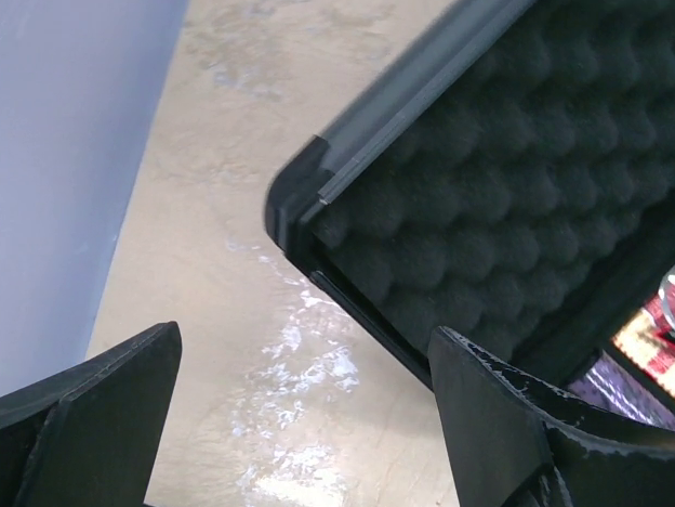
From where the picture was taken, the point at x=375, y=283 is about 23.5 cm away.
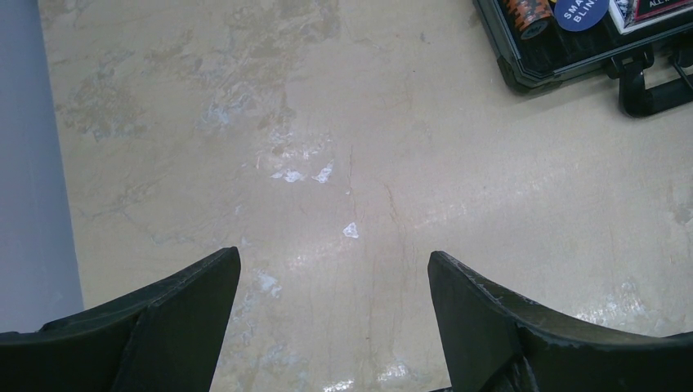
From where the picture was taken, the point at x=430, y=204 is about 38.0 cm away.
